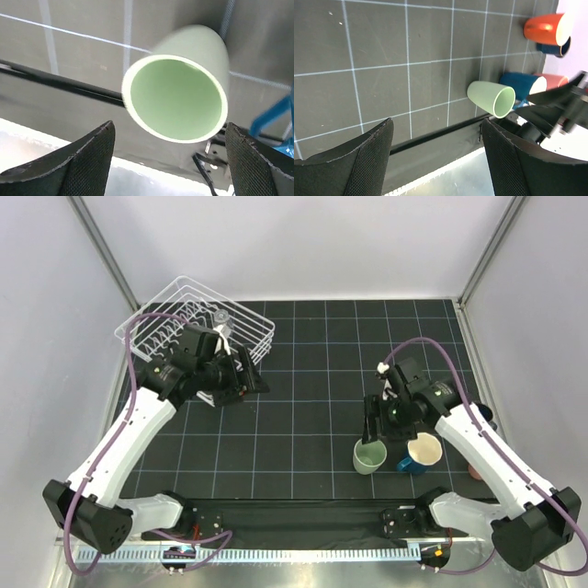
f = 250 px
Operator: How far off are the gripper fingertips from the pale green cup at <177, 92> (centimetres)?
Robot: Approximately 9.4 centimetres.
